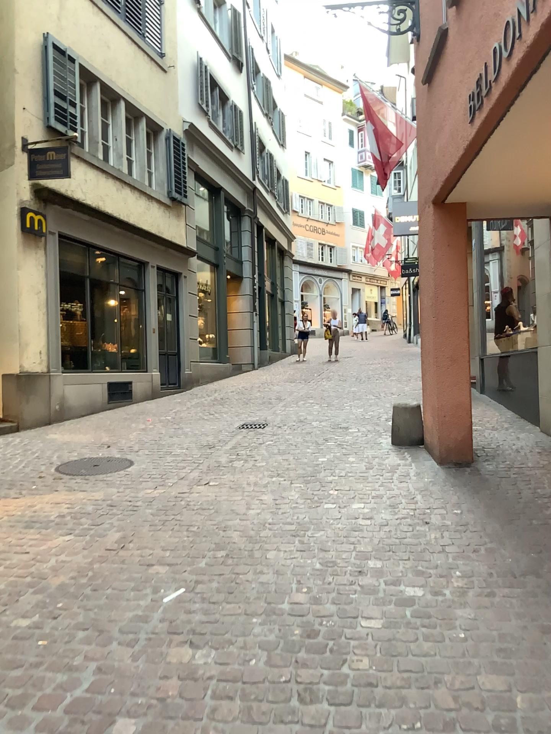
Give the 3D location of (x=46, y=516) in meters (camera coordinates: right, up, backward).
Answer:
(-1.64, -1.13, -4.38)

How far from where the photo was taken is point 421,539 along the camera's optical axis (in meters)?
3.50

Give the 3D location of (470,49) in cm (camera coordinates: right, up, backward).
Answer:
(115, 182, -359)

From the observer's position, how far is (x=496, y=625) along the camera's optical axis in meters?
2.51

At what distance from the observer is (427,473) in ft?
16.0

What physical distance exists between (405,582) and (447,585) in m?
0.20

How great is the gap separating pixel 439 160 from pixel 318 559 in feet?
9.91

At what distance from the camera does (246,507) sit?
4.31 m

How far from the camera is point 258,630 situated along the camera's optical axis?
2568mm

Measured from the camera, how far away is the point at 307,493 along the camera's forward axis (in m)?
4.58

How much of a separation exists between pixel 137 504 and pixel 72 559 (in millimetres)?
1033

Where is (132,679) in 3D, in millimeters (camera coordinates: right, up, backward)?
(-527, -1189, -2266)

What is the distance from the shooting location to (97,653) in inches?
97.0

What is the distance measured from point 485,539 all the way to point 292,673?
1.65m

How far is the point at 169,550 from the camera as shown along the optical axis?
3559 mm

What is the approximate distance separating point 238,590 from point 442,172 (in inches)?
128

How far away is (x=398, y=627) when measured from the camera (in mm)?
2529
